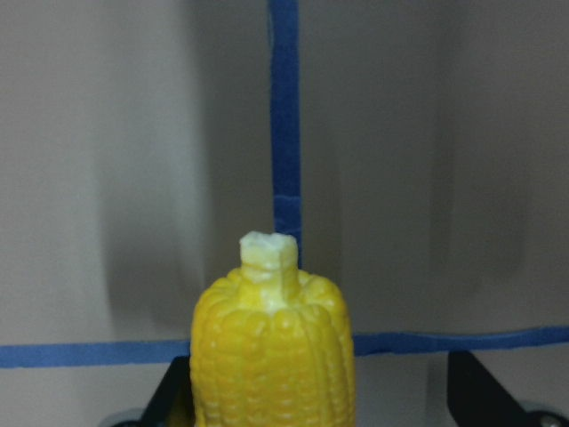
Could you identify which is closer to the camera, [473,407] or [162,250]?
[473,407]

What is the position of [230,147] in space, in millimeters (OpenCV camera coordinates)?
(-20, -24, 143)

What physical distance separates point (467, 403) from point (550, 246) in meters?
0.070

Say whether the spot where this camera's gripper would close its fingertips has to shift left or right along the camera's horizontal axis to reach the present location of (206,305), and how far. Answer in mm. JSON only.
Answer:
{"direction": "left", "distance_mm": 37}

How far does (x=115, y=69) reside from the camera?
13.6 cm

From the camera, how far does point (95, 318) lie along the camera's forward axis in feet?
0.512

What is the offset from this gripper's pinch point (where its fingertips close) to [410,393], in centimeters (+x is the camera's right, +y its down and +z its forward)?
(3.8, 1.6, 0.8)

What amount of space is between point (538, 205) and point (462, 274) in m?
0.037

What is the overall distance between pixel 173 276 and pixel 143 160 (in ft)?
0.143

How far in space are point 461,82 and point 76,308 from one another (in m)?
0.161

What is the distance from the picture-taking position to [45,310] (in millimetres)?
155

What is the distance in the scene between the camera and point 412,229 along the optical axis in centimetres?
15.3

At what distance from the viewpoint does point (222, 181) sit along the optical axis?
0.146 metres

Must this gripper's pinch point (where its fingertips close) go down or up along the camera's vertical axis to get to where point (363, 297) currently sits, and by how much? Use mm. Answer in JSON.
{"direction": "up", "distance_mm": 26}

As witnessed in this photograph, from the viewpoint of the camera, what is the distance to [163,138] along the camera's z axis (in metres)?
0.142

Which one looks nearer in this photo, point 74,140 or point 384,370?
point 74,140

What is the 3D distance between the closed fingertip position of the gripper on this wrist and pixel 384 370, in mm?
28

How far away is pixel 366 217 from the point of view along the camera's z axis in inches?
5.95

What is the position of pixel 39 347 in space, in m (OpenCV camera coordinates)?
(-0.095, 0.051, 0.158)

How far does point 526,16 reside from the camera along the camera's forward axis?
137 mm

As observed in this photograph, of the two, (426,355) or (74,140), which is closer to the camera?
(74,140)

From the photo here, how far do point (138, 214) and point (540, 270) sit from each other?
0.502ft

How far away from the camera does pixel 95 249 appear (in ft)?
0.492

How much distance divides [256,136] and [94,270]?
0.077 metres

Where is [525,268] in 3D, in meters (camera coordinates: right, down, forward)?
(0.092, 0.020, 0.158)
